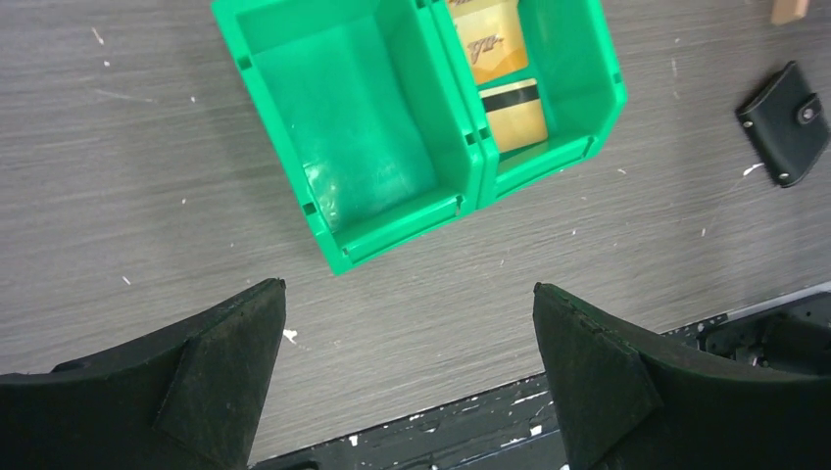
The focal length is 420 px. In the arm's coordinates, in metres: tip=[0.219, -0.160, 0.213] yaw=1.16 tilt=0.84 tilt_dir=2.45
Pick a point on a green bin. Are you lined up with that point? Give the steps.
Green bin: at (353, 68)
Where the gripper would land if lowered vertically: (348, 247)
Error right in the picture ≈ 0.011 m
Error up in the picture ≈ 0.136 m
Picture right, in the arm's axes = (cos(yaw), sin(yaw)) = (cos(1.16), sin(1.16)) = (0.399, 0.917)
Picture up, in the arm's axes = (-sin(yaw), cos(yaw)) = (-0.917, 0.399)
Move = error right · picture right + error up · picture up = 0.011 · (0.399, 0.917) + 0.136 · (-0.917, 0.399) = (-0.120, 0.064) m
Target = tip + move = (0.219, -0.160) + (-0.120, 0.064) = (0.099, -0.096) m
Length of the move = √((-0.120)² + 0.064²) = 0.136 m
Lined up (within 0.02 m)? 0.136 ≥ 0.02, so no
